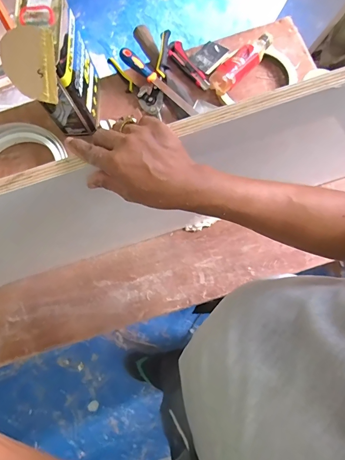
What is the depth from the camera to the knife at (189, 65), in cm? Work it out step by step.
Edge pixels: (170, 43), (206, 90)
Physical size across the line of sight ~ 14.9 cm
Apparent size = sqrt((206 - 170)**2 + (90 - 43)**2) = 59 px
Focal length ~ 320 px
Distance from the camera = focal length * physical size / apparent size = 320 * 14.9 / 59 = 80.8 cm
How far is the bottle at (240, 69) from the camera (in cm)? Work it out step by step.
Edge pixels: (212, 89), (271, 35)
Physical size across the line of sight ~ 19.1 cm
Apparent size = sqrt((271 - 212)**2 + (89 - 35)**2) = 80 px
Distance from the camera = focal length * physical size / apparent size = 320 * 19.1 / 80 = 76.4 cm
